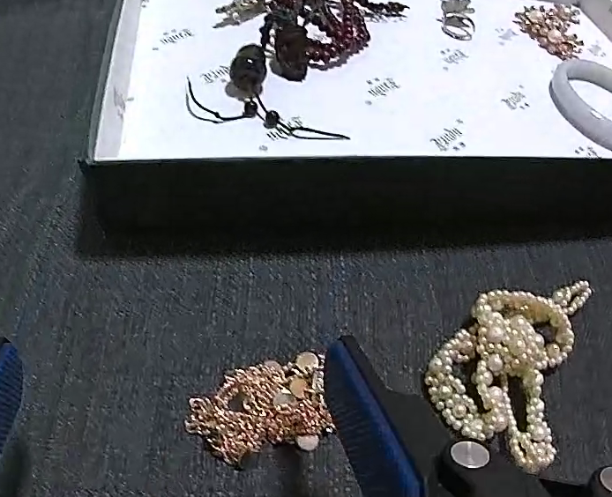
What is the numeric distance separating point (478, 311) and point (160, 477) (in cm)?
10.7

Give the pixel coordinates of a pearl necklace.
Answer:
(505, 365)

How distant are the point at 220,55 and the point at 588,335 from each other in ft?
0.67

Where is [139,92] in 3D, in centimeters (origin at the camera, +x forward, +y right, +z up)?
(22.8, -7.3, 7.0)

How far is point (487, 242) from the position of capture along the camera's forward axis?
0.20m

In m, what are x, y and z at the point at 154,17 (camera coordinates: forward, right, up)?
(0.273, -0.079, 0.128)

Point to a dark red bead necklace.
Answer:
(316, 30)

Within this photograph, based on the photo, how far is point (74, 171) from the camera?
19.7 cm

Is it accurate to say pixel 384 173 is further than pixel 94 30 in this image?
No

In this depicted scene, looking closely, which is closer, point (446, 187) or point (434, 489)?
point (434, 489)

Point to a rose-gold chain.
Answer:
(258, 409)

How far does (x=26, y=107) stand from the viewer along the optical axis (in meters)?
0.22

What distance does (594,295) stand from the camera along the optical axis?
190 millimetres

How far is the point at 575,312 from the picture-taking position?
0.603 feet

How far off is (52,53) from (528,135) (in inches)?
9.63

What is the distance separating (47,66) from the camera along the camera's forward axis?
240mm

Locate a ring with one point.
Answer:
(457, 23)

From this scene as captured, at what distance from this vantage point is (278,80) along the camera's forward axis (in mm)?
243

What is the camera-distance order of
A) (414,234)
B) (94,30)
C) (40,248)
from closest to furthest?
(40,248)
(414,234)
(94,30)

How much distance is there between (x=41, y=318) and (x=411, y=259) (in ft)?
0.41

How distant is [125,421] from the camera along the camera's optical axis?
142 millimetres

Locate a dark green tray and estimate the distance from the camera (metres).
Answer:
[421, 184], 0.177 metres
